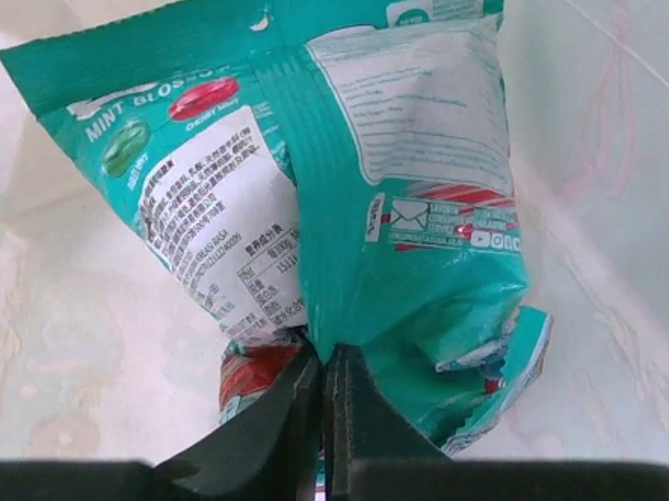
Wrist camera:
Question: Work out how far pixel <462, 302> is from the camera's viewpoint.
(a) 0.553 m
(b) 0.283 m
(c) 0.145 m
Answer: c

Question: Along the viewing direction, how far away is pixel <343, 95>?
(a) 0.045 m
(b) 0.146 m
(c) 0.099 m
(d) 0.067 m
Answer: b

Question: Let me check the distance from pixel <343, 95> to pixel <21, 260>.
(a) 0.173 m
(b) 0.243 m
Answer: a

